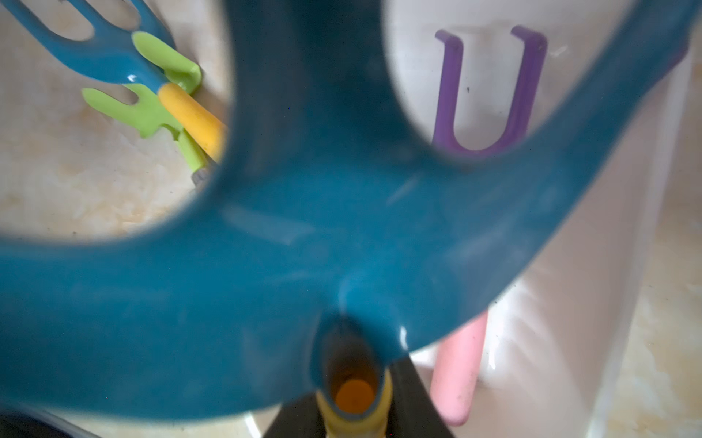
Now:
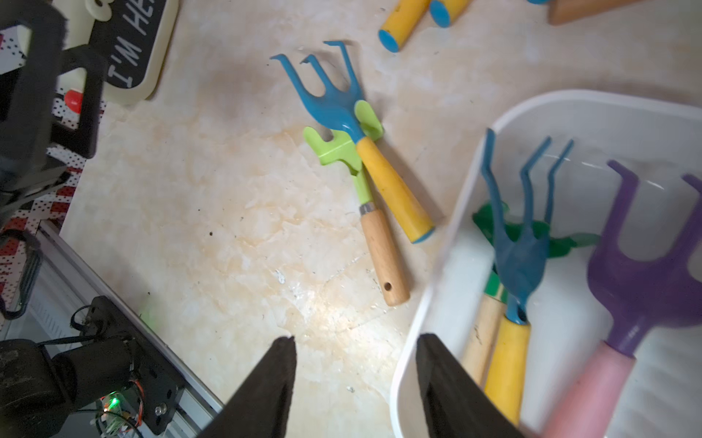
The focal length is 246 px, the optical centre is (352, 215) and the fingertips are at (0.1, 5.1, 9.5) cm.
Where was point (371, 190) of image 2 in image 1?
[199, 152]
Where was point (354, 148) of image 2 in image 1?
[160, 102]
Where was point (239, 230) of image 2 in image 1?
[76, 245]
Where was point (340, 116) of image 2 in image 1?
[123, 63]
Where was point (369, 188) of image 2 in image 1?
[196, 150]
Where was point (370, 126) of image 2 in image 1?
[179, 72]
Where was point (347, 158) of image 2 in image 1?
[168, 121]
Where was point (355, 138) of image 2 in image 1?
[155, 89]
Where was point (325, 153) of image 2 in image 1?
[142, 122]
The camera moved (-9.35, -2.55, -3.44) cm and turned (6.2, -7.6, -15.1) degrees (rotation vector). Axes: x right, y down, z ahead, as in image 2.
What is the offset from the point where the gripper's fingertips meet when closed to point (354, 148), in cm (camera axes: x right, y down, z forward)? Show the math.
Same point in image 1: (160, 102)
Lens distortion: small
Corrected for the turn = (160, 102) rotated by (-6.2, 7.6, 15.1) degrees = (242, 104)
Parallax in x = 242 - 354 = -112 px
Pixels from centre = 242 - 352 = -110 px
Depth = (focal length · move right - pixels from centre · move ahead) / parallax = (246 · (-9.35) - (-110) · (-3.44)) / (-112) = (-2300.1 - 378.4) / (-112) = -2678.5 / (-112) = 23.9 cm
Right of the camera ≈ 0.2 cm
Down from the camera ≈ -6.1 cm
Offset = (right, down, depth) - fingertips = (0.2, -6.1, 23.9) - (0.1, 5.1, 9.5) = (0.1, -11.2, 14.4) cm
Between the fingers? no
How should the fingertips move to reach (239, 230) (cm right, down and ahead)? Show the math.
Same point in image 1: (76, 245)
Lens distortion: small
Corrected for the turn = (76, 245) rotated by (-6.2, 7.6, 15.1) degrees = (138, 206)
Parallax in x = 138 - 239 = -101 px
Pixels from centre = 138 - 352 = -214 px
Depth = (focal length · move right - pixels from centre · move ahead) / parallax = (246 · (-9.35) - (-214) · (-3.44)) / (-101) = (-2300.1 - 736.16) / (-101) = -3036.26 / (-101) = 30.1 cm
Right of the camera ≈ -13.9 cm
Down from the camera ≈ 1.7 cm
Offset = (right, down, depth) - fingertips = (-13.9, 1.7, 30.1) - (0.1, 5.1, 9.5) = (-14.0, -3.4, 20.6) cm
Between the fingers? no
